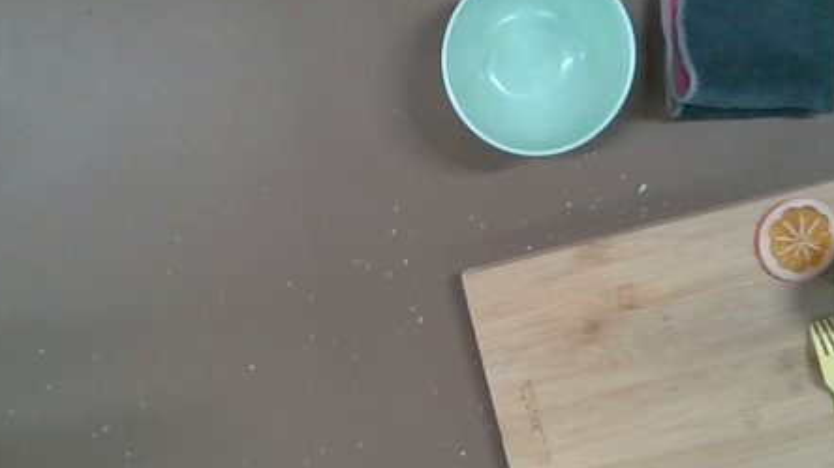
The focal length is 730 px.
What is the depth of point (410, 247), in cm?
52.9
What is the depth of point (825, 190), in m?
0.50
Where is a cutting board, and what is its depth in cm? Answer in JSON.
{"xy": [648, 359], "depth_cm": 52.2}
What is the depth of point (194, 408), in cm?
55.5
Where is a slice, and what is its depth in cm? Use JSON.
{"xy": [799, 234], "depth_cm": 49.9}
